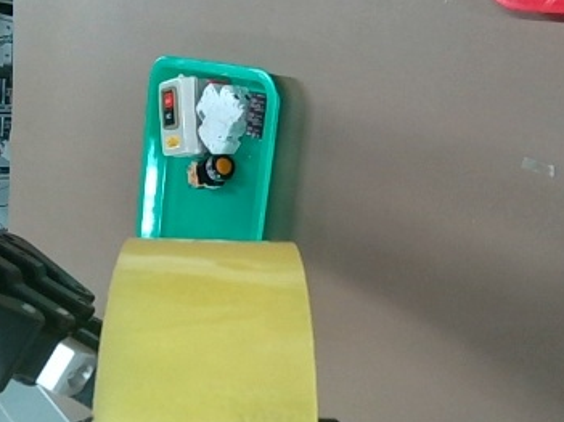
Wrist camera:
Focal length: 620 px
Query: How far off is the spot at x=148, y=32 from whoever took this picture? Roughly is fine.
Result: Roughly 925 mm.
Query: Judging from the image, how far is the spot at x=148, y=32 from the roll seen at x=204, y=417? Roughly is fine.
Result: The distance is about 871 mm.
Query: What's the camera depth reading for the spot at x=169, y=202? Roughly is fine.
Result: Maybe 877 mm.
Query: Estimate how far the spot at x=204, y=257 lies from the spot at x=169, y=202 in the physical scene. Roughly is fine.
Result: ~730 mm
